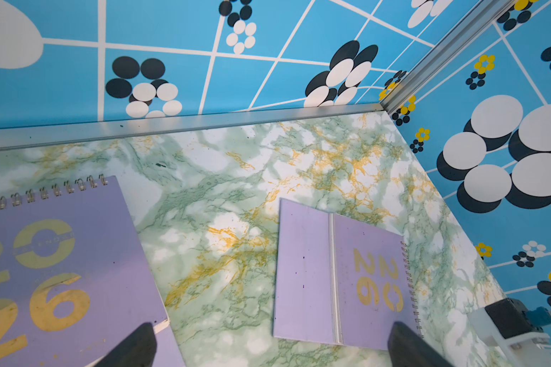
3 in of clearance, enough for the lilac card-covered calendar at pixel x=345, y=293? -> Nope
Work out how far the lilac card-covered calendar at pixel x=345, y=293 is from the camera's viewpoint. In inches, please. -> 11.9 in
